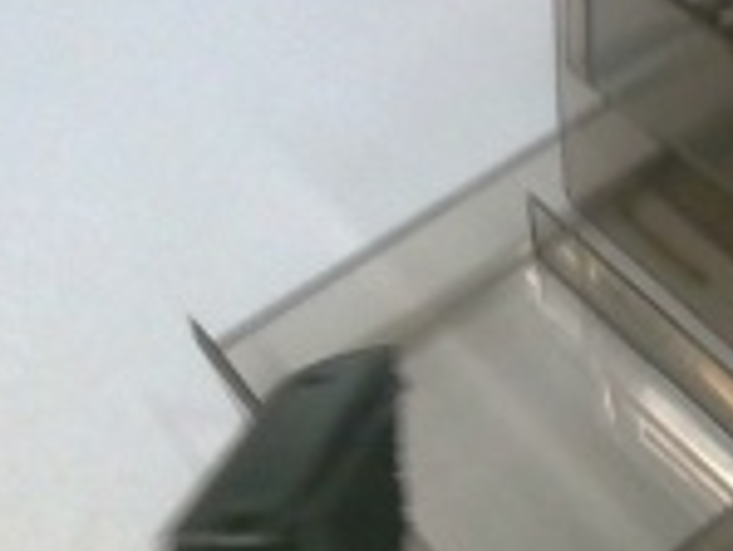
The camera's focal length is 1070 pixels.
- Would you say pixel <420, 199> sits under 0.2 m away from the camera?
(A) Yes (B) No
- (B) No
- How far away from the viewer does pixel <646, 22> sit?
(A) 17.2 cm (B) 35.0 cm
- (A) 17.2 cm
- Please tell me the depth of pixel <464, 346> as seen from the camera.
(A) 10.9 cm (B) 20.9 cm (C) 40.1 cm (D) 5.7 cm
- (B) 20.9 cm
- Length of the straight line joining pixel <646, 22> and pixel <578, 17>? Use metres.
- 0.019 m
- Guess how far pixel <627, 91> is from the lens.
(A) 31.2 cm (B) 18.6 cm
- (B) 18.6 cm
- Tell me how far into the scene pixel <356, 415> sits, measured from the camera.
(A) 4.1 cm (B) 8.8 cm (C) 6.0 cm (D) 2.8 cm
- (B) 8.8 cm
